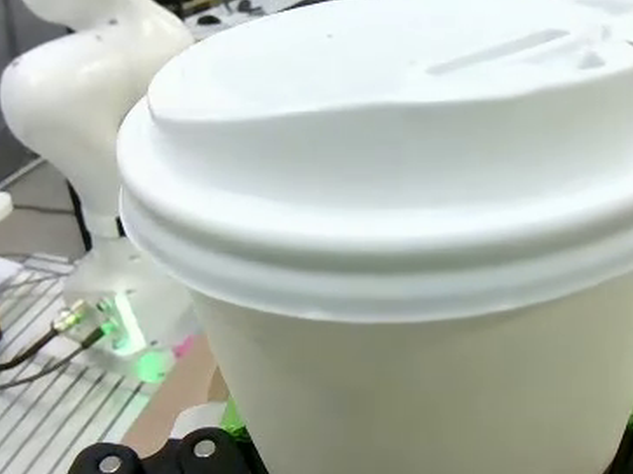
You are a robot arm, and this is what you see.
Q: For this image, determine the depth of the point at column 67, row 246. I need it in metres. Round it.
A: 2.63m
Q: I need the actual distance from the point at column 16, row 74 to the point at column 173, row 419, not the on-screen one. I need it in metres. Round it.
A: 0.38m
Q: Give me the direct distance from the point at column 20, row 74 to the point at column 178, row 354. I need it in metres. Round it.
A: 0.38m
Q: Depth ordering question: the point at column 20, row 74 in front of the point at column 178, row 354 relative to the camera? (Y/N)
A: Y
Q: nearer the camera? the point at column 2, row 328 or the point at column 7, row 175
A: The point at column 2, row 328
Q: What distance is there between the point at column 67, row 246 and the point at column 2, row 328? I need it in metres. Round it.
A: 1.87m
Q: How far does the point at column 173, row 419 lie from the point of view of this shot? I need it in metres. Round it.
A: 0.50m
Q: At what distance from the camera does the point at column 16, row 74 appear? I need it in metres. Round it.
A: 0.59m
